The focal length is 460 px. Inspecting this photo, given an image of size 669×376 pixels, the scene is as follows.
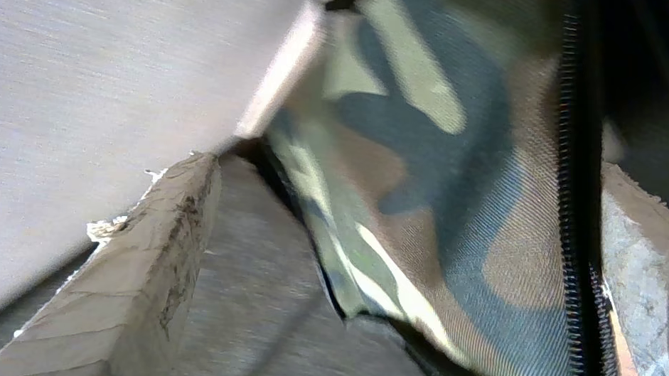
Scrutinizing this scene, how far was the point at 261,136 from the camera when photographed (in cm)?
73.3

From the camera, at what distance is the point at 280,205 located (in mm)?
708

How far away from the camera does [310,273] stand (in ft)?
2.31

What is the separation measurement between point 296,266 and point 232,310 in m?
0.11

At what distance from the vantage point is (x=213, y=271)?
0.65 metres

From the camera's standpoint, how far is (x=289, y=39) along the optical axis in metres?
0.44

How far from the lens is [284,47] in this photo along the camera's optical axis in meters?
0.45

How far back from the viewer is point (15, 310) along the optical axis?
577mm

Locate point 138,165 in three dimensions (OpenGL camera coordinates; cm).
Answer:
(-19.6, 2.2, -47.6)

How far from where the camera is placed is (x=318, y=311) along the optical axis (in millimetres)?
725

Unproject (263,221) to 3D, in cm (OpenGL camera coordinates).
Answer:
(-10.4, -5.0, -69.2)

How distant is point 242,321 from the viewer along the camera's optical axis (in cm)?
65.1

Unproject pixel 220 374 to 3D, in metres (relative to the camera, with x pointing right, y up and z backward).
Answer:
(-0.153, -0.252, -0.626)

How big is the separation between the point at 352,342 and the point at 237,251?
236 mm
